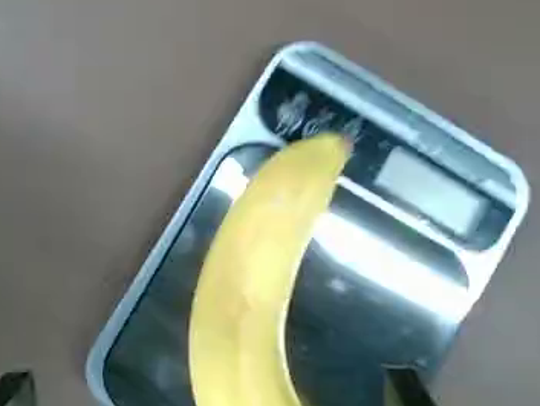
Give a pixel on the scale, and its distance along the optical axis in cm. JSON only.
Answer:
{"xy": [430, 187], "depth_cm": 29.3}

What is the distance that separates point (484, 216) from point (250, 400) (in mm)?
146

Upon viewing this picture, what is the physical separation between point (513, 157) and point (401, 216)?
0.272 feet

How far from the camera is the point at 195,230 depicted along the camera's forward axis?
27.6 centimetres

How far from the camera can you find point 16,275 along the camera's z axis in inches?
11.81

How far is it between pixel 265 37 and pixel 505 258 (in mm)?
174

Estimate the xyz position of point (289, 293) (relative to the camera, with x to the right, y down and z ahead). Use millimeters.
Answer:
(8, 39, 260)

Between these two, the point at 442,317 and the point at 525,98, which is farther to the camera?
the point at 525,98

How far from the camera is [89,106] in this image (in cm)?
30.5

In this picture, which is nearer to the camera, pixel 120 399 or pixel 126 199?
pixel 120 399

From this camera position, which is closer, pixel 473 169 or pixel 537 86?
pixel 473 169

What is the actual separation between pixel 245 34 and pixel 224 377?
0.574ft

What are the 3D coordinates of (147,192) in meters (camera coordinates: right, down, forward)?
(-0.064, -0.006, 0.306)

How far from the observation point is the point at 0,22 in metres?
0.30

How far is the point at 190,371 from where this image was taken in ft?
0.82

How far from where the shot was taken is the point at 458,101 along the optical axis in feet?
1.05

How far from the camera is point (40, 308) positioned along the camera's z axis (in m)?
0.30

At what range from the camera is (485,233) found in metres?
0.30
